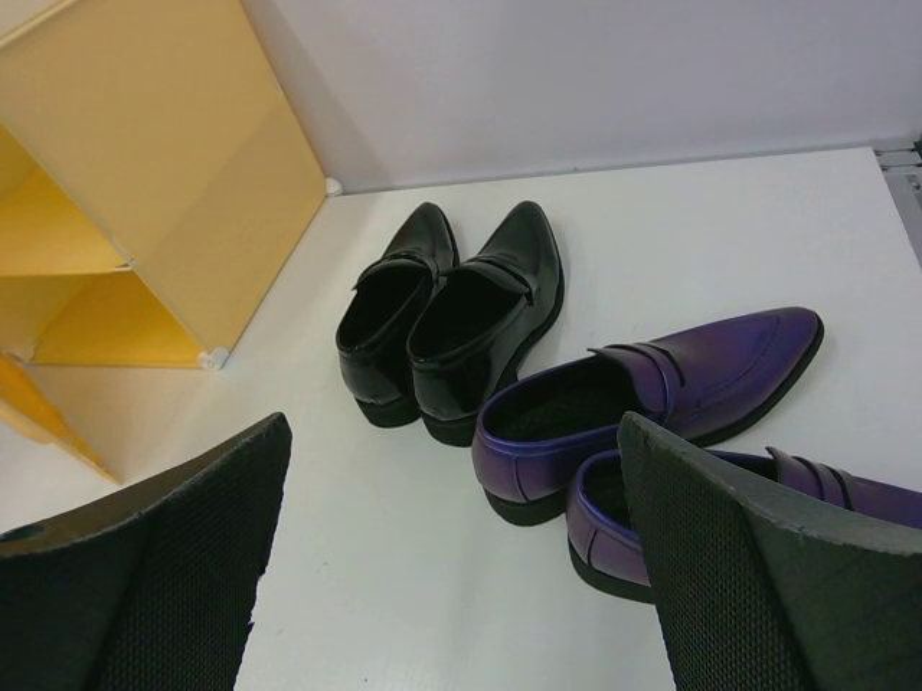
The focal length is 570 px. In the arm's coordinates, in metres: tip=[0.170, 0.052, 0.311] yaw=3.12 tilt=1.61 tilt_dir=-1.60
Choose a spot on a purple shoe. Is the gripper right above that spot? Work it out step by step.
Purple shoe: at (607, 554)
Spot straight below the gripper: (578, 681)
Offset right in the image ≈ 0.033 m
Offset up in the image ≈ 0.056 m
Image right, in the arm's axes = (cos(yaw), sin(yaw)) = (cos(3.12), sin(3.12)) = (-1.000, 0.022)
Image up, in the arm's axes = (-sin(yaw), cos(yaw)) = (-0.022, -1.000)
Move = offset right × image right + offset up × image up = 0.033 × (-1.000, 0.022) + 0.056 × (-0.022, -1.000) = (-0.034, -0.055) m
New position = tip + move = (0.170, 0.052) + (-0.034, -0.055) = (0.136, -0.003) m
Distance to move = √((-0.034)² + (-0.055)²) = 0.065 m
Lined up (within 0.02 m)? 0.065 ≥ 0.02, so no
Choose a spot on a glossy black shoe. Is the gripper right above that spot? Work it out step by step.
Glossy black shoe: at (395, 288)
Spot straight below the gripper: (578, 681)
Offset right in the image ≈ -0.117 m
Offset up in the image ≈ 0.319 m
Image right, in the arm's axes = (cos(yaw), sin(yaw)) = (cos(3.12), sin(3.12)) = (-1.000, 0.022)
Image up, in the arm's axes = (-sin(yaw), cos(yaw)) = (-0.022, -1.000)
Move = offset right × image right + offset up × image up = -0.117 × (-1.000, 0.022) + 0.319 × (-0.022, -1.000) = (0.110, -0.322) m
New position = tip + move = (0.170, 0.052) + (0.110, -0.322) = (0.280, -0.270) m
Distance to move = √(0.110² + (-0.322)²) = 0.340 m
Lined up (within 0.02 m)? 0.340 ≥ 0.02, so no
